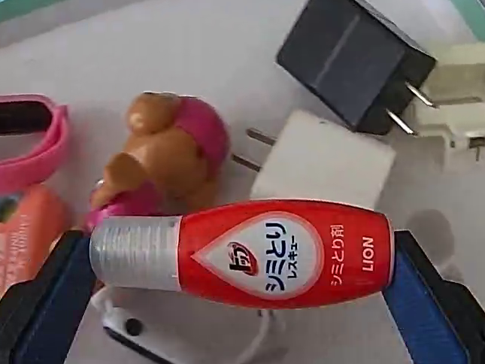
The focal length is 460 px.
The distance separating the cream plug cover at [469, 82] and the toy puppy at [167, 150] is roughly 12.6 cm.
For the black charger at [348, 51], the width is 3.9 cm.
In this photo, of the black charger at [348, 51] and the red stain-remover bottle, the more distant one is the black charger.
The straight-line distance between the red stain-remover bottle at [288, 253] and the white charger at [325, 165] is 6.5 cm.
